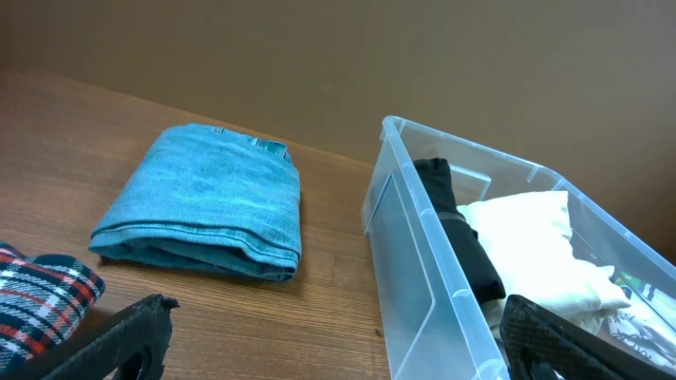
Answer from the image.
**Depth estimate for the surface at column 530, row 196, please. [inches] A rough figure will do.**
17

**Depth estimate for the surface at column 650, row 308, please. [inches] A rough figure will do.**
13

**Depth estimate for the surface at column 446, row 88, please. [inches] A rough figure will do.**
22

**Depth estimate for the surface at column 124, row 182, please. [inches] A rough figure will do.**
15

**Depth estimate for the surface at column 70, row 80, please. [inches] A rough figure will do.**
21

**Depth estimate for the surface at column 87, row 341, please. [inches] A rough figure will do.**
3

